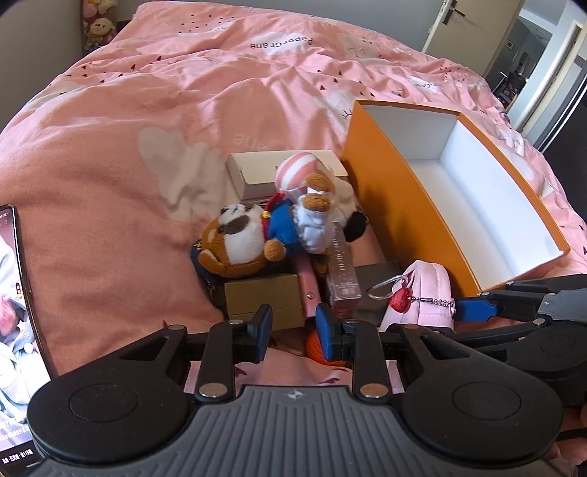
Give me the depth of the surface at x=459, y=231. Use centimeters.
37.7 cm
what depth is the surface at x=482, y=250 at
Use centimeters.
35.8 cm
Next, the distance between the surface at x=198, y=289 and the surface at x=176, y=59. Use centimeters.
54.7 cm
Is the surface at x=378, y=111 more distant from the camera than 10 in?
yes
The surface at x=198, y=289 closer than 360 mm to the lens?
yes
